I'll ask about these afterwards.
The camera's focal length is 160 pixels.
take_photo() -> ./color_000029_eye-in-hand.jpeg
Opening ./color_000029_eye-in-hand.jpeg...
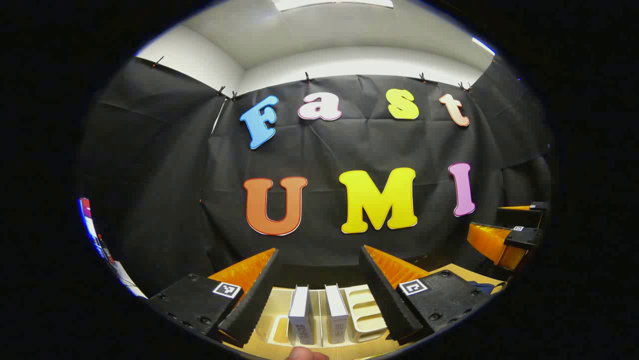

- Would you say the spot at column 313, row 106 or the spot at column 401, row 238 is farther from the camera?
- The spot at column 313, row 106
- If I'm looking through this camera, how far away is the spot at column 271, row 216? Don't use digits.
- Six hundred fifty-six millimetres
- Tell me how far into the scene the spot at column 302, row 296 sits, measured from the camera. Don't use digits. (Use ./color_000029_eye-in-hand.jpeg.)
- Two hundred forty-five millimetres
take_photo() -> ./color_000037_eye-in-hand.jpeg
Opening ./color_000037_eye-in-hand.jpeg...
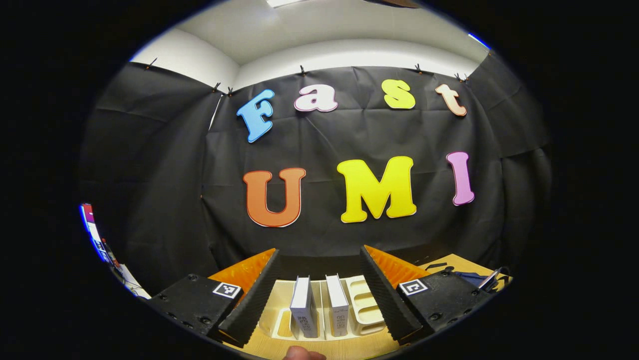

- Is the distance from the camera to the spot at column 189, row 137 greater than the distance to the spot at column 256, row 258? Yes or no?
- Yes
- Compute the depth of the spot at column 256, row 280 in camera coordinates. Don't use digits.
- Eighty-four millimetres
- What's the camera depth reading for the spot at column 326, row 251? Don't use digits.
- Six hundred twelve millimetres
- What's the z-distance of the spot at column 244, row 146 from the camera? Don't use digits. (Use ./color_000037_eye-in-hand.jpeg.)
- Seven hundred fifty-two millimetres
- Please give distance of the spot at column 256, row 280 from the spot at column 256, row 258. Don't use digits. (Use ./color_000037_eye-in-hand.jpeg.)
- Thirty-nine millimetres
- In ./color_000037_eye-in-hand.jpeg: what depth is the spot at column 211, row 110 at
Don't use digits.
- Seven hundred ninety-three millimetres
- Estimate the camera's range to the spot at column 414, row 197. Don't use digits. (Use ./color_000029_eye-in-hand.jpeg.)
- Five hundred ninety millimetres
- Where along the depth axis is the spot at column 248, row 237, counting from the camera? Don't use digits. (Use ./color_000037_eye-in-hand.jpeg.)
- Six hundred seventy-seven millimetres
